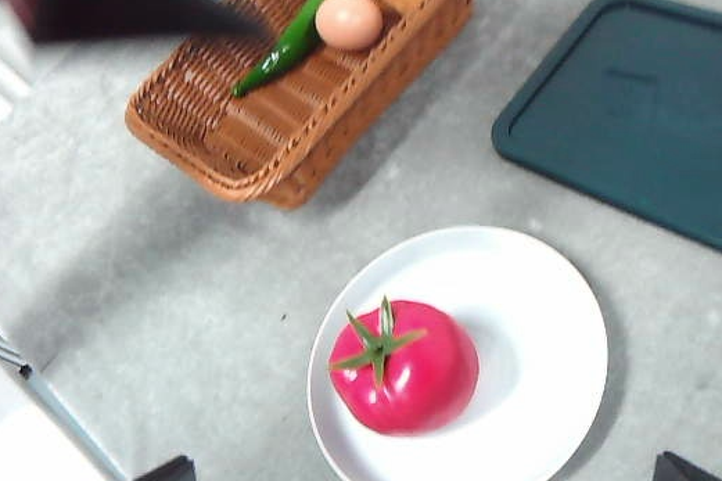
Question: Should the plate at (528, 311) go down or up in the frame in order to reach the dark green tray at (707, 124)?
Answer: Up

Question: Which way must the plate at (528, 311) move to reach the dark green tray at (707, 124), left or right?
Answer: Right

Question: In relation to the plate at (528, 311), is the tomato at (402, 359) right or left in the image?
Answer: Left

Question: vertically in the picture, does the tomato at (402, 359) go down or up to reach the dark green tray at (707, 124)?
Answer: Up

